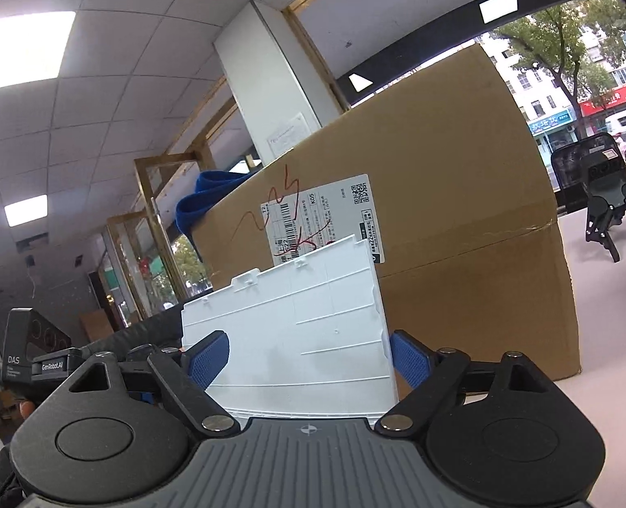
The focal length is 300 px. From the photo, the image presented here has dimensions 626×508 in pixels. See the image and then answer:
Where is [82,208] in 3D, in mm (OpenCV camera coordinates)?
(-3019, -625, 3126)

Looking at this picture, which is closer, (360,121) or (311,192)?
(360,121)

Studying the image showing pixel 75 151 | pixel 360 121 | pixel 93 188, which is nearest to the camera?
pixel 360 121

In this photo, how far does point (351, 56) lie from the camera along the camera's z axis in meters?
2.92

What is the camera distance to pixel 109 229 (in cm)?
347.6

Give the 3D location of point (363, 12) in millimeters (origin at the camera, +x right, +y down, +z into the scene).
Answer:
(482, -2256, 2145)

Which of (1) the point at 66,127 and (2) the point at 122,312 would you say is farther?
(2) the point at 122,312

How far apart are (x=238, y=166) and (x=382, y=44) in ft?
8.33

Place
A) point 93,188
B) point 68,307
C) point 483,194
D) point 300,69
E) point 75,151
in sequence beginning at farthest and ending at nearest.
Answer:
point 68,307
point 93,188
point 75,151
point 300,69
point 483,194

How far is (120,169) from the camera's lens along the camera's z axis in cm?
288.8

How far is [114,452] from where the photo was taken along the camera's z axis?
0.04 m

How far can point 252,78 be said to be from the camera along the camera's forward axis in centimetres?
171.6

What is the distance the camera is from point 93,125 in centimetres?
193.7

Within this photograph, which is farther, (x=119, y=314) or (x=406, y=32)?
(x=119, y=314)

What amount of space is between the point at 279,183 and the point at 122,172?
3572mm

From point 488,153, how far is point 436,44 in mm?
3619

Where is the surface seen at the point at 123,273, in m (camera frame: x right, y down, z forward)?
(-2.538, 0.247, 3.506)

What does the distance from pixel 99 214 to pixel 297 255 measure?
452.9 cm

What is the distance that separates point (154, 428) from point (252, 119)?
2.02 metres

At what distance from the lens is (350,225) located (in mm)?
257

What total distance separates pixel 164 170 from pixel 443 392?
347.6 cm

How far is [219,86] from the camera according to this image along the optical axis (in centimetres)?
237.6

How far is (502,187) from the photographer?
0.580 ft
